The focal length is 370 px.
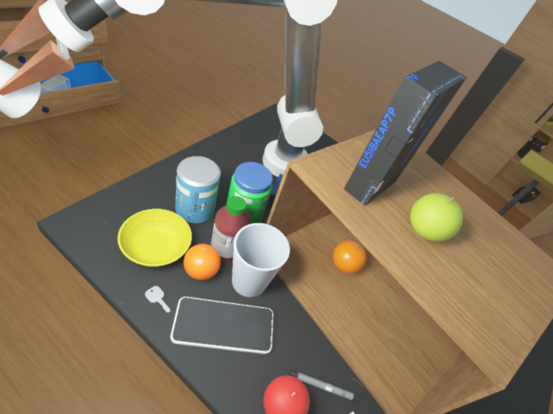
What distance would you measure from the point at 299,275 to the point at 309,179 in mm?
228

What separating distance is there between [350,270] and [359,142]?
0.765 feet

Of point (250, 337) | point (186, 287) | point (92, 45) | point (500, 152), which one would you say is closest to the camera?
point (250, 337)

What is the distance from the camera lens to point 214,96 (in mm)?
2027

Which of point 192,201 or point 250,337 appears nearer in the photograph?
point 250,337

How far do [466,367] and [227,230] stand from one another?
416mm

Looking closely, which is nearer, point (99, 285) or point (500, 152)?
point (99, 285)

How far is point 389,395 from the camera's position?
56.6 centimetres

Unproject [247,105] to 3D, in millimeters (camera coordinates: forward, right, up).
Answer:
(2045, -162, 566)

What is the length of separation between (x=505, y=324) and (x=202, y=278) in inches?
16.92

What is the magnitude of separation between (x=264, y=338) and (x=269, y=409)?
111 mm

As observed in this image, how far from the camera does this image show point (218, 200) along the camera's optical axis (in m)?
0.75

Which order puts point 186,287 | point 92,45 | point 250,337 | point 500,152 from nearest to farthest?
point 250,337
point 186,287
point 92,45
point 500,152

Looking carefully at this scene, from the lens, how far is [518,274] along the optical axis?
19.18 inches

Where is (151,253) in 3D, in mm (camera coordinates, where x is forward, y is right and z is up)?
(633, -213, -80)

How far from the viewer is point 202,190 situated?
0.63 metres

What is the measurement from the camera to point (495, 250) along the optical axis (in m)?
0.51

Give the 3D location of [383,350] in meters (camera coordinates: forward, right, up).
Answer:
(0.613, 0.181, -0.242)

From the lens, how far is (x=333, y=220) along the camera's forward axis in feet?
2.56

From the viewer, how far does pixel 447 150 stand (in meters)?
1.79

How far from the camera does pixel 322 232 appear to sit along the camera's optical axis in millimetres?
751

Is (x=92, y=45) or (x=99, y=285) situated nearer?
(x=99, y=285)

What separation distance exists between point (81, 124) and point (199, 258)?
4.507ft
